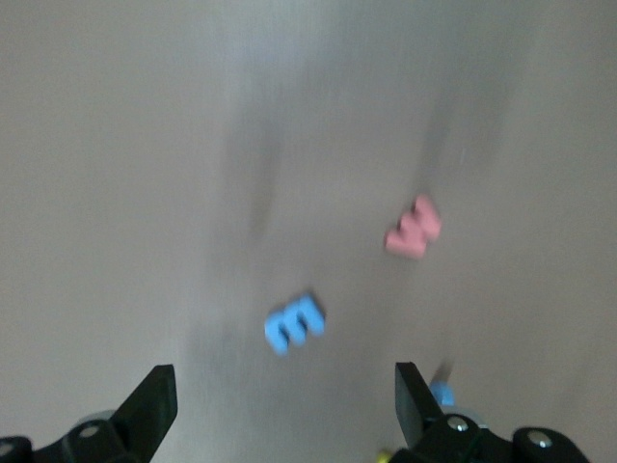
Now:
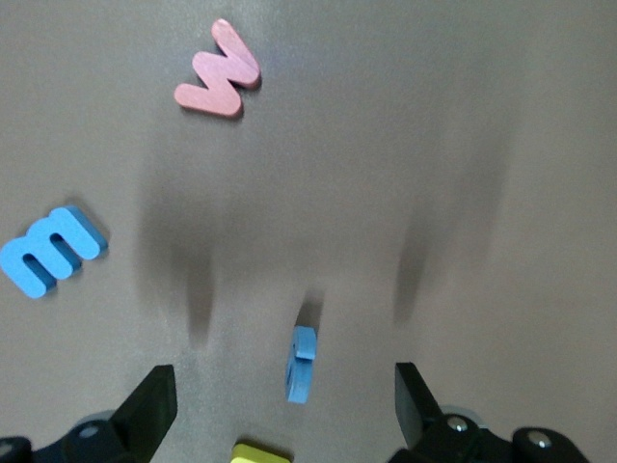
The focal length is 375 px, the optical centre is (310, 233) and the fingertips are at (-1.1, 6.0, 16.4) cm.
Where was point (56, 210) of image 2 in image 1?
[304, 301]
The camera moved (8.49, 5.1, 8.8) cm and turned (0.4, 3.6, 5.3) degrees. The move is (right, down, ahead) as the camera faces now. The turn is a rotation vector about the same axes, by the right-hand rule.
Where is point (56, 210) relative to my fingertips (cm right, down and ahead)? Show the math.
Match in image 1: (304, 301)
Lens distortion: small
Without the rotation = (304, 301) rotated by (-0.4, -3.6, -5.3) degrees = (287, 305)
Disparity in x = 287 - 56 = 231 px
Pixels from centre = 287 - 310 = -23 px
Depth = (focal length * move right - pixels from centre * move ahead) / disparity = (375 * 8.49 - (-23) * 8.8) / 231 = (3183.75 - (-202.4)) / 231 = 3386.15 / 231 = 14.7 cm
Right of the camera = (x - centre x) * depth / focal length = (56 - 310) * 14.7 / 375 = -10.0 cm
Down from the camera = (y - centre y) * depth / focal length = (210 - 233) * 14.7 / 375 = -0.9 cm
From the fingertips = (right, down, depth) - fingertips = (-10.0, -0.9, 14.7) - (-1.1, 6.0, 16.4) = (-8.9, -6.9, -1.7) cm
Would closing now pinch that exact spot? no
